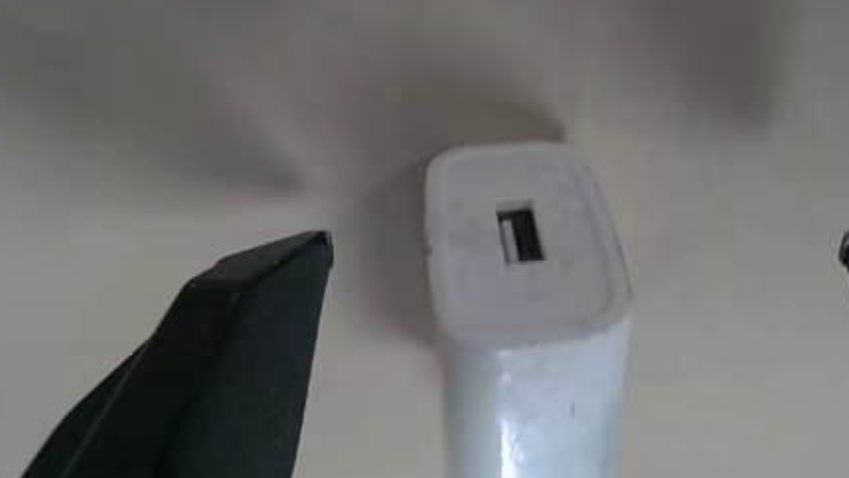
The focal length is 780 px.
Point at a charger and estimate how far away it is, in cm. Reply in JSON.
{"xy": [528, 338], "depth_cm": 9.0}
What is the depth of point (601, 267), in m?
0.096
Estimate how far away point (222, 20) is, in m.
0.095
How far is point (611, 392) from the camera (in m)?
0.099
